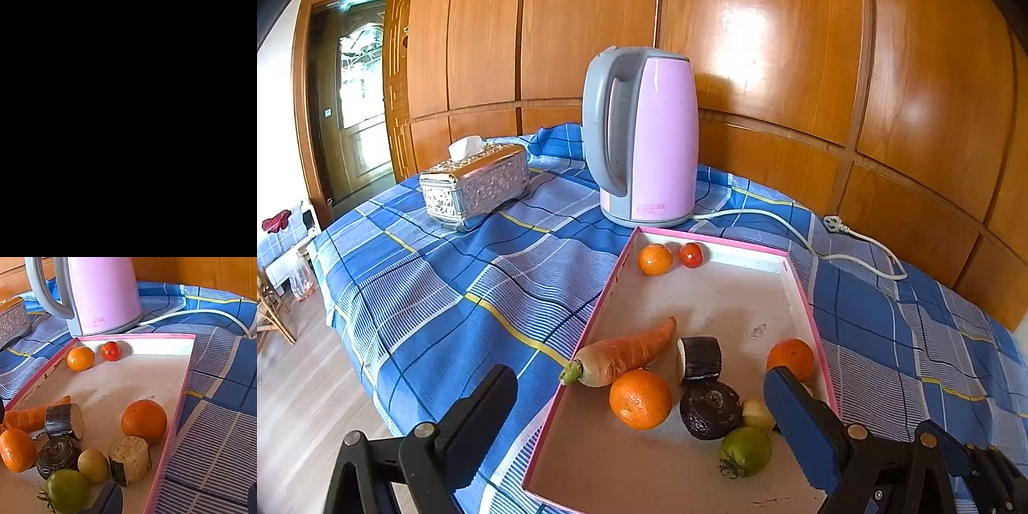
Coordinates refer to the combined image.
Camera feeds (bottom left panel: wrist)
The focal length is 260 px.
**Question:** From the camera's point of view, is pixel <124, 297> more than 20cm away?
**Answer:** yes

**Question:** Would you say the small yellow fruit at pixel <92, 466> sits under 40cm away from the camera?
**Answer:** yes

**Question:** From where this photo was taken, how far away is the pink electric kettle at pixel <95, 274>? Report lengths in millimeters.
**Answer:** approx. 385mm

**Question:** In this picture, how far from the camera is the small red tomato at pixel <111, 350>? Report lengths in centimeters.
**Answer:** approx. 34.9cm

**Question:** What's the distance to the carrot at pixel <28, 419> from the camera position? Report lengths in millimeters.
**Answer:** approx. 242mm

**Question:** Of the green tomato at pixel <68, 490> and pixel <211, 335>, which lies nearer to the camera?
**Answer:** the green tomato at pixel <68, 490>

